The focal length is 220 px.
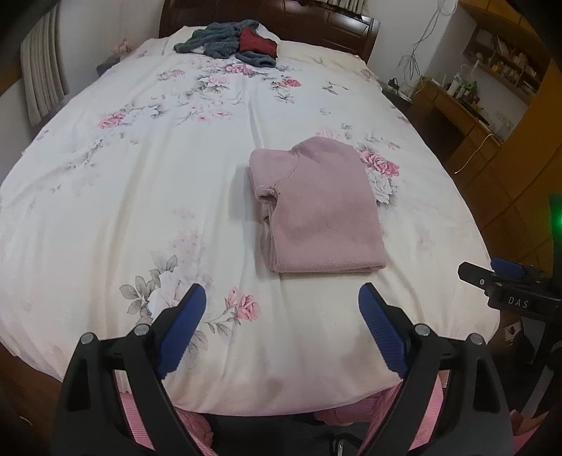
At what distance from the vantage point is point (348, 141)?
595mm

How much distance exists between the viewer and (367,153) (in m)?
0.579

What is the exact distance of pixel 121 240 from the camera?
0.299 metres

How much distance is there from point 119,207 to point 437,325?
689mm

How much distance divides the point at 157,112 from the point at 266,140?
0.369 m

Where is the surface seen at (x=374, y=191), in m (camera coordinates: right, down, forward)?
(0.226, -0.097, 0.491)

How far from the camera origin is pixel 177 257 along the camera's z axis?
12.33 inches

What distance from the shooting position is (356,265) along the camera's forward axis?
349 millimetres

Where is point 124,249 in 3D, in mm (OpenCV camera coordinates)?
(-264, 32, 289)

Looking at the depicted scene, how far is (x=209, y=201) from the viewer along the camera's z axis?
0.393 metres

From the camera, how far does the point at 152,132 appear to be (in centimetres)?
46.0

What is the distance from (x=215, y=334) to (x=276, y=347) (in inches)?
3.51

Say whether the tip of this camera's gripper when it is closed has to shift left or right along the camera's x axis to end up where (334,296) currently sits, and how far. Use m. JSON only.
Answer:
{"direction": "right", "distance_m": 0.085}

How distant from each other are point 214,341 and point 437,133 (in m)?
2.261

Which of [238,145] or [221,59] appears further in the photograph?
[221,59]

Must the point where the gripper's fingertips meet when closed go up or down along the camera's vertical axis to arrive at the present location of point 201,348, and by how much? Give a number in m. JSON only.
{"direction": "down", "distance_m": 0.129}

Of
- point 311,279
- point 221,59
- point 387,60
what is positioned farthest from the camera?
point 387,60

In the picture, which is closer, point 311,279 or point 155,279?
point 155,279

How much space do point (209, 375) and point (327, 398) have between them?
17.5 centimetres

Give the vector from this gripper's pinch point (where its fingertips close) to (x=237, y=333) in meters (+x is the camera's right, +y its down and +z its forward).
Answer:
(-0.063, 0.109, 0.144)

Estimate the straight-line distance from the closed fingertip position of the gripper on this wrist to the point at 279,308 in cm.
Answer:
19.4

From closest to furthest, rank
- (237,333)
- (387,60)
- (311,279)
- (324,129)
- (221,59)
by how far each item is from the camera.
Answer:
(237,333), (311,279), (324,129), (221,59), (387,60)

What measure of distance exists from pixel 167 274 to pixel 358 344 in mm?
320

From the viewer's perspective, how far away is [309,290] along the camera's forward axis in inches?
13.08

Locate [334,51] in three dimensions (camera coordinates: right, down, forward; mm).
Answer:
(384, -1330, 1152)

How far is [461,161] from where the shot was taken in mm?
1277
